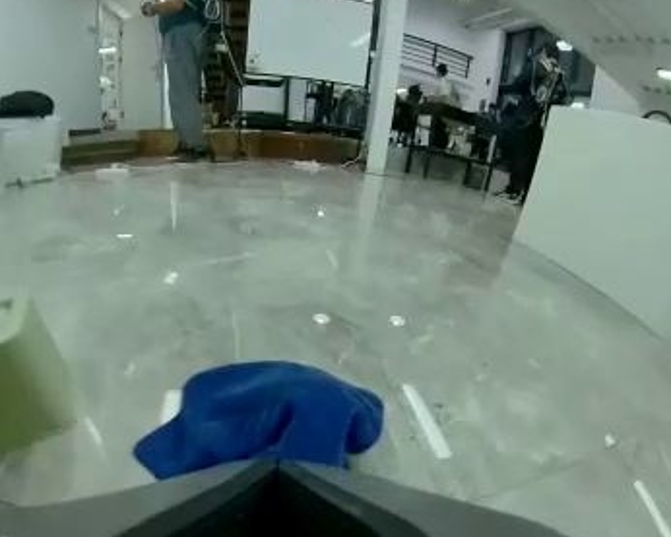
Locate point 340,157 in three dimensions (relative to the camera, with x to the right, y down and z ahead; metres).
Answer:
(0.072, -1.218, 3.218)

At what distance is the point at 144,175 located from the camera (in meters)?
1.451

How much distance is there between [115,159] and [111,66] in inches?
103.98

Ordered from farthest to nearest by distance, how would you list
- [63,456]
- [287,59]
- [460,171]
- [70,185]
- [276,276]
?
[460,171] > [287,59] > [70,185] > [276,276] > [63,456]

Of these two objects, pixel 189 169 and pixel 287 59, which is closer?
pixel 189 169

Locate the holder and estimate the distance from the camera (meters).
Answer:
(14, 379), 0.131 meters

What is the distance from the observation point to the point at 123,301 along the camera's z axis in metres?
0.364

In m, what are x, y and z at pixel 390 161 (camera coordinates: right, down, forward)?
(0.677, -1.283, 3.538)

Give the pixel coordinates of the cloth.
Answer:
[260,417]

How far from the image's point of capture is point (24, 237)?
53.8 cm

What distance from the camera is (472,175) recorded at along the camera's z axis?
3.679 meters

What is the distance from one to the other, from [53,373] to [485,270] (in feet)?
2.726

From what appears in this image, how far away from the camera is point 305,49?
2.463 metres

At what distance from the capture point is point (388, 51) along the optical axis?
2.838 metres

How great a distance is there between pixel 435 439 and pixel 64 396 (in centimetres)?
35.7

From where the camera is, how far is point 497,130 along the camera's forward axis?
10.597 ft

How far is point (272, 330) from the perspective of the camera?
36.5 cm

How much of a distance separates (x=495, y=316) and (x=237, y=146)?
3.053 metres

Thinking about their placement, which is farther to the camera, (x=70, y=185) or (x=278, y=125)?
(x=278, y=125)
